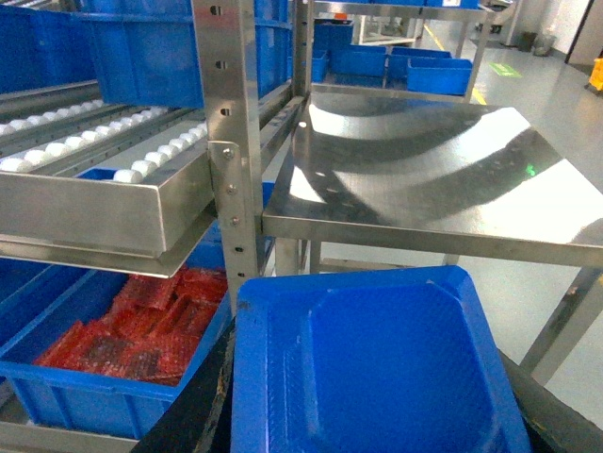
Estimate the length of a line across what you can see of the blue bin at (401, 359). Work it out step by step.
True size ≈ 4.5 cm
Opposite edges: (235, 359), (499, 359)
Apparent size = 499 - 235 = 264 px
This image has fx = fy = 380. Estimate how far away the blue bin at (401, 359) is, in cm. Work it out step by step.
Depth = focal length · true size / apparent size = 380 · 4.5 / 264 = 6.5 cm
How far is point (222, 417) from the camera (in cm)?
6.4
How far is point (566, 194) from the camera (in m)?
0.631
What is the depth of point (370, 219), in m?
0.549
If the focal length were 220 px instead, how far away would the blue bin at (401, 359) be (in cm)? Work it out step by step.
Depth = focal length · true size / apparent size = 220 · 4.5 / 264 = 3.8 cm
